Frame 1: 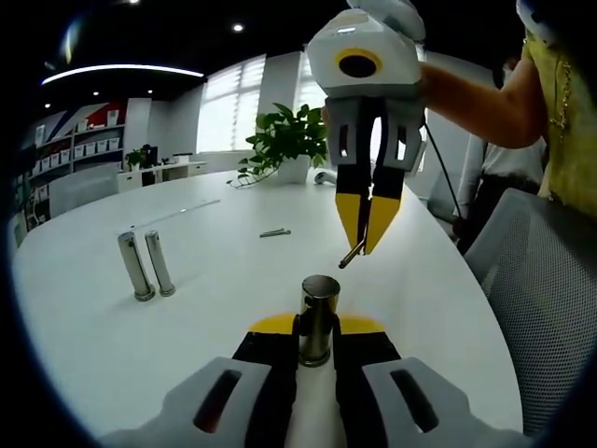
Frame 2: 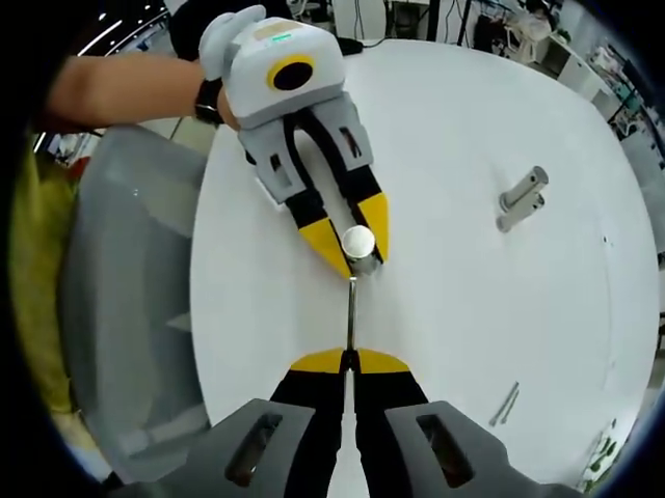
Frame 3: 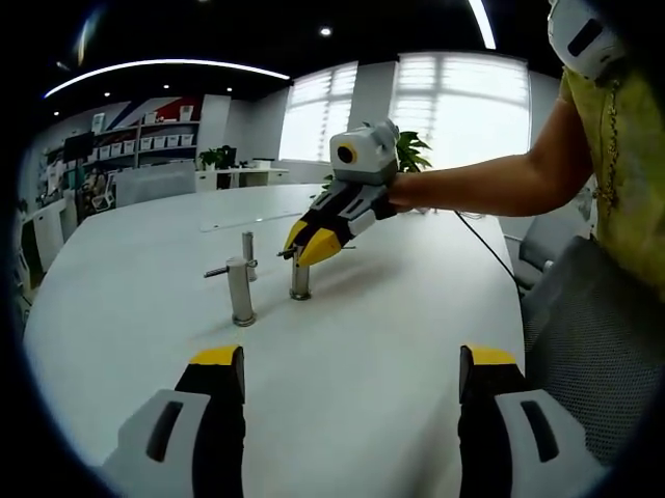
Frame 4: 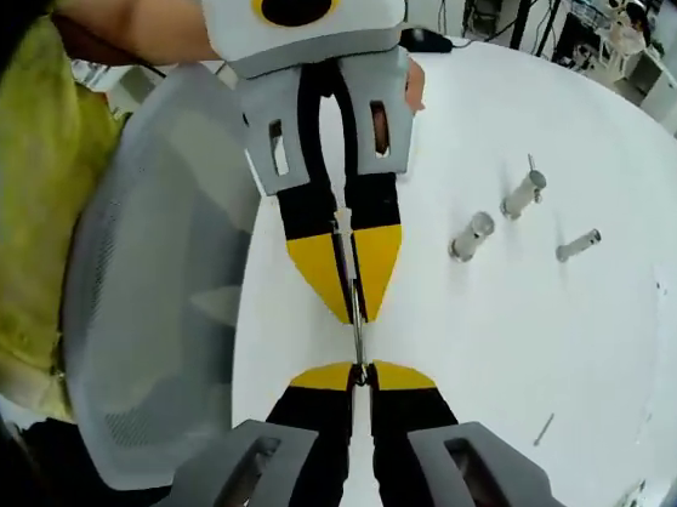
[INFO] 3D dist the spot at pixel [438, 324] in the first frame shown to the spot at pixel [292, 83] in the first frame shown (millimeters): 3075
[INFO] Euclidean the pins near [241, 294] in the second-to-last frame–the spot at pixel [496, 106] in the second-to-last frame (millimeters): 2738
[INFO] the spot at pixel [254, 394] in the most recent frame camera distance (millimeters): 217
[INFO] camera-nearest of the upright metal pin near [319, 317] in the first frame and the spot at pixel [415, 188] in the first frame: upright metal pin near [319, 317] in the first frame
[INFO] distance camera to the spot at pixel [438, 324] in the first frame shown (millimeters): 142
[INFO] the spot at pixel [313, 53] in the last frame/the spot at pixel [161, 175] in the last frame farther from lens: spot at pixel [161, 175] in the last frame
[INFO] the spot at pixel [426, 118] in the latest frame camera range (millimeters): 275
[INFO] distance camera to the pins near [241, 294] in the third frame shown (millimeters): 178
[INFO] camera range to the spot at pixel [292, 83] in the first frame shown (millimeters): 2281
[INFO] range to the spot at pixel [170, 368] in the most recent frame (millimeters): 196
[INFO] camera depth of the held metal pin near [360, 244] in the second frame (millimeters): 126
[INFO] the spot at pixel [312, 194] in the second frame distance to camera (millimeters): 140
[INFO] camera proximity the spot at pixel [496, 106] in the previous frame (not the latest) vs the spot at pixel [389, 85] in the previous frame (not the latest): spot at pixel [496, 106] in the previous frame (not the latest)
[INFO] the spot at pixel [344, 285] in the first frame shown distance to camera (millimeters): 202
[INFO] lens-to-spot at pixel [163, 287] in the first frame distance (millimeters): 144
